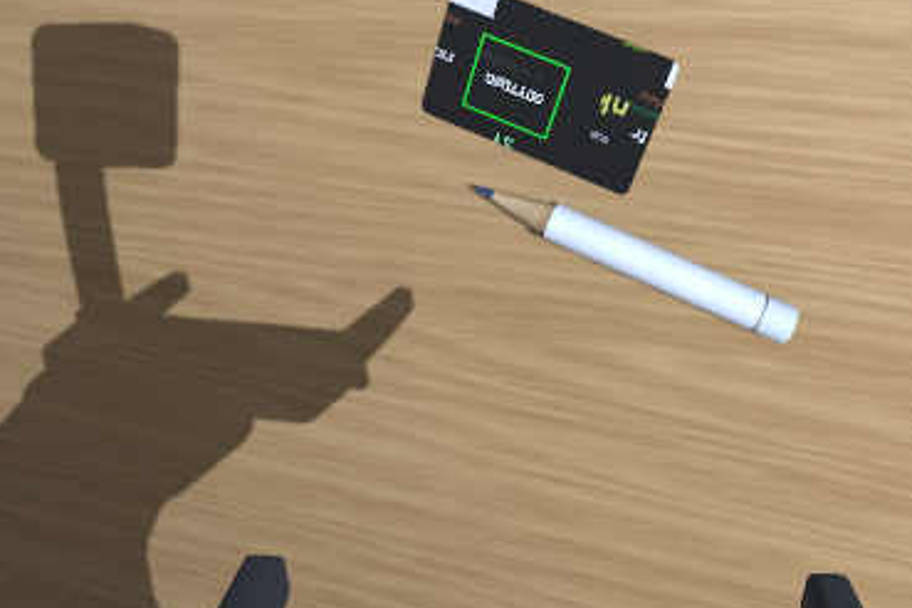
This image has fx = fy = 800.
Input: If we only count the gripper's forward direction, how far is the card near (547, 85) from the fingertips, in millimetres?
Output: approximately 203 millimetres
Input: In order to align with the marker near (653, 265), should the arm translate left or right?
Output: right
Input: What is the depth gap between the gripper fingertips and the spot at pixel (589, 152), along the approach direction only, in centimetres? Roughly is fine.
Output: approximately 20 centimetres
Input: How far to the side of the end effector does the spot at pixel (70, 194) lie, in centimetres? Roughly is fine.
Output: 23 centimetres left
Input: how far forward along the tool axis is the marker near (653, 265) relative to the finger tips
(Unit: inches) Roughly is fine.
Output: approximately 7 inches
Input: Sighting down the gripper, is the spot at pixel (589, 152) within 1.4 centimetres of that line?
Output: no
